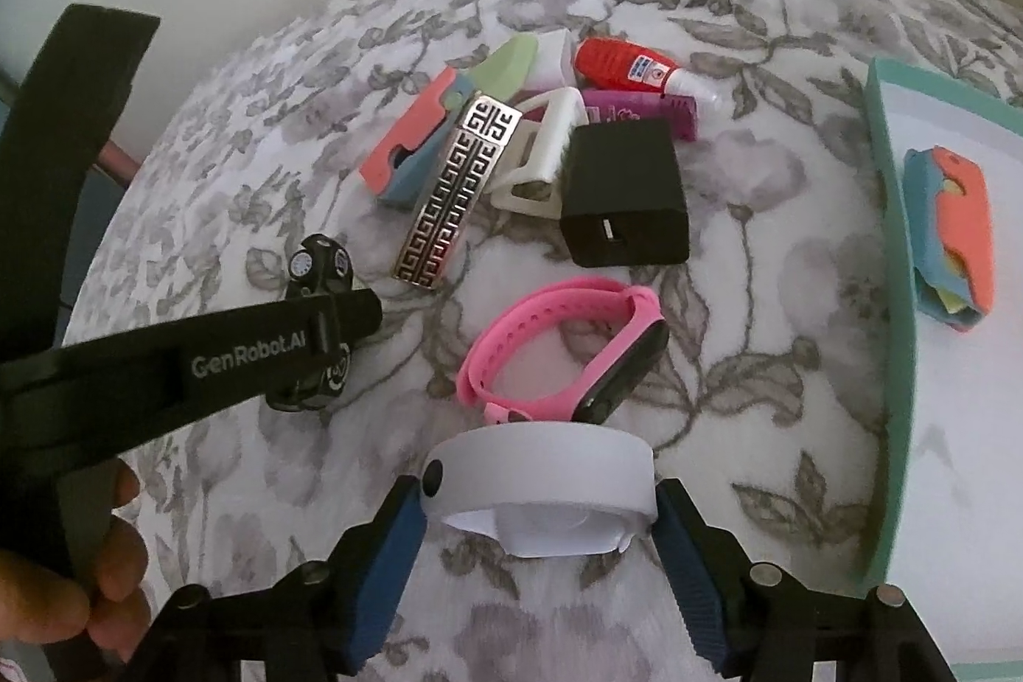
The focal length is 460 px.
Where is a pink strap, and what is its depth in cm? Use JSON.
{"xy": [584, 299], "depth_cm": 15.1}
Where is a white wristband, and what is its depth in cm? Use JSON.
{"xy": [547, 489], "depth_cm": 9.2}
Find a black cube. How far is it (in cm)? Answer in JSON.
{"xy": [626, 212], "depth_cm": 13.6}
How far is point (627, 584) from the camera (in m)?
0.128
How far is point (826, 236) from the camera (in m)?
0.140
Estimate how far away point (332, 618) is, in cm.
6.5
